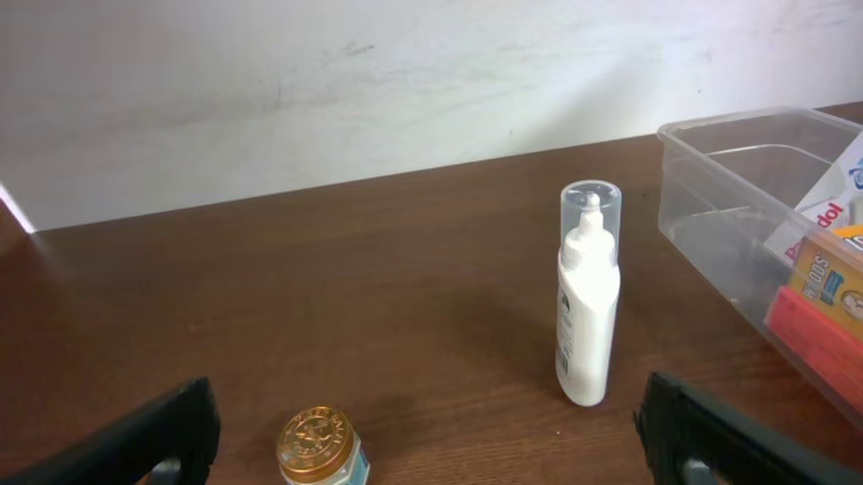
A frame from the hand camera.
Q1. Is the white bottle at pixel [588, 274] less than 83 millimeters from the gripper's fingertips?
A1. no

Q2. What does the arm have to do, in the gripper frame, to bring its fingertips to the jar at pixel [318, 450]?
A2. left by 56 millimeters / down by 117 millimeters / forward by 79 millimeters

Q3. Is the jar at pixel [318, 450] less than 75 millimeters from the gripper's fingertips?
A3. no

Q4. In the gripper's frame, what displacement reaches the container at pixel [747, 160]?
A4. right by 291 millimeters / down by 35 millimeters / forward by 323 millimeters

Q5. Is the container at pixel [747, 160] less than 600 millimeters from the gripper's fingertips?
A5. yes

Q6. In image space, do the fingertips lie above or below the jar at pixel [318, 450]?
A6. above

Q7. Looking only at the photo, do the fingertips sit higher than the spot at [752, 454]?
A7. yes

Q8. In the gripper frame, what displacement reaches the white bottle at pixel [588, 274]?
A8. right by 81 millimeters / down by 41 millimeters / forward by 125 millimeters

